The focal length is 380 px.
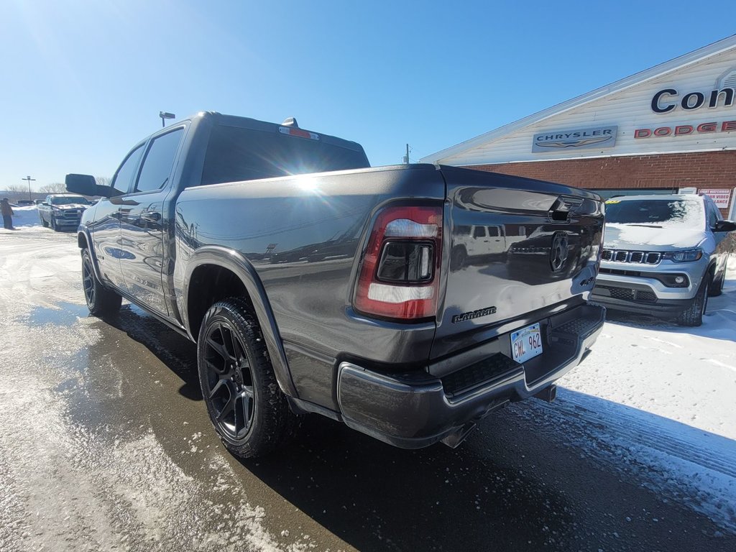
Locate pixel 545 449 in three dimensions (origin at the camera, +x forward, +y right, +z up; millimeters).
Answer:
(2350, 1107, -1084)

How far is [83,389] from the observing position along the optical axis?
2994 mm

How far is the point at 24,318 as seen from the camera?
4824mm

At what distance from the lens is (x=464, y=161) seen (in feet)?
51.1

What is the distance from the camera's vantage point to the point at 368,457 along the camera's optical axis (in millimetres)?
2252

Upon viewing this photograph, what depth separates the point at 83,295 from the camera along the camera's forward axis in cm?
620

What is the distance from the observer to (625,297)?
4727mm

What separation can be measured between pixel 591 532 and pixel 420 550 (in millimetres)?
818

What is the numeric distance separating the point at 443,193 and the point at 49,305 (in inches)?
253

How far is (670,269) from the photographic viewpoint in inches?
175

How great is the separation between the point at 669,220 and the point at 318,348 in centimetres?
611

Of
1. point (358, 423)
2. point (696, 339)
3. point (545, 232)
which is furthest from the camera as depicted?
point (696, 339)

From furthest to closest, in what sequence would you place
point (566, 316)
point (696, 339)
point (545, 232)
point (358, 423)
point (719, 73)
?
point (719, 73), point (696, 339), point (566, 316), point (545, 232), point (358, 423)

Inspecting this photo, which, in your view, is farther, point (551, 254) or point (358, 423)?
point (551, 254)

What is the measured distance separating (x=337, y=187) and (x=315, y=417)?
1.80 meters

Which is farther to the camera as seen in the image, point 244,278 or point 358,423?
point 244,278

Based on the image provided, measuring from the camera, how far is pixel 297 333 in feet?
5.44

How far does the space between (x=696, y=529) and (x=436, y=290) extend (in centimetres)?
178

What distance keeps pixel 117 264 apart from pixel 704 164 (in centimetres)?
1438

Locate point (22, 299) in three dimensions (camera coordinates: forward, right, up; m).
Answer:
(5.76, -5.29, -0.36)

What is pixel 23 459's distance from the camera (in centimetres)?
216

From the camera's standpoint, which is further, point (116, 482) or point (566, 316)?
point (566, 316)

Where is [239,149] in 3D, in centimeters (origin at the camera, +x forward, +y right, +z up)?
(294, -100, 99)
